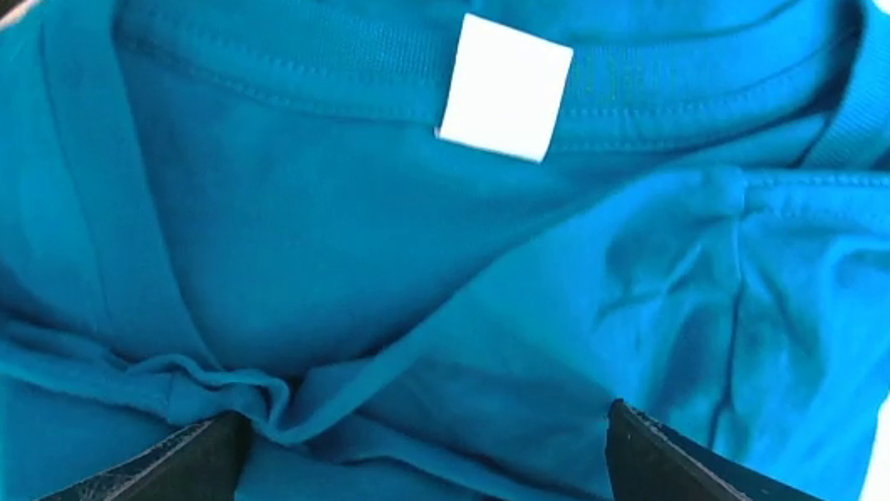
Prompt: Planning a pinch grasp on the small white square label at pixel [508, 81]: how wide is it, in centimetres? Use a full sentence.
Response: For the small white square label at pixel [508, 81], the width is 2.4 centimetres.

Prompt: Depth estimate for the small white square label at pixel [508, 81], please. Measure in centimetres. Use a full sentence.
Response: Relative to the camera, the small white square label at pixel [508, 81] sits at a depth of 13.8 centimetres.

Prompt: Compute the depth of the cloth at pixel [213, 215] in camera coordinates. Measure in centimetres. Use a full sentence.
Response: Along the camera's viewing axis, the cloth at pixel [213, 215] is 13.9 centimetres out.

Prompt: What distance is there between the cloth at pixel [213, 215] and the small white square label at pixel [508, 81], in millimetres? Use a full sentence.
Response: The 3D distance between the cloth at pixel [213, 215] and the small white square label at pixel [508, 81] comes to 69 millimetres.

